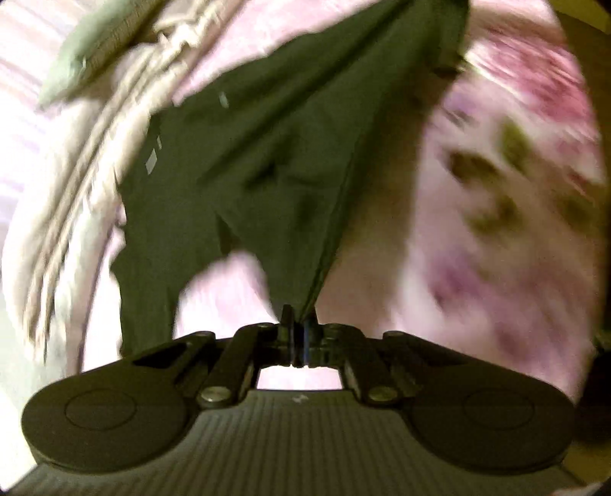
> How far back from the lens is the pink rose-patterned bedspread @ (477, 237)?
In camera coordinates, the pink rose-patterned bedspread @ (477, 237) has a depth of 20.0 cm.
> between point (545, 224) and the dark green shirt @ (275, 160) which is further from camera
Of point (545, 224) and the dark green shirt @ (275, 160), the one farther from the camera is the dark green shirt @ (275, 160).
> Which has the larger distance to the camera, point (247, 241) or point (314, 17)?
Between point (314, 17) and point (247, 241), the one that lies farther from the camera is point (314, 17).
> What is the distance between the camera and point (196, 98)?
The distance between the camera and point (196, 98) comes out to 38.6 cm.
> So how far away from us is point (338, 281) in this picture?
The camera depth at point (338, 281) is 24.2 cm.
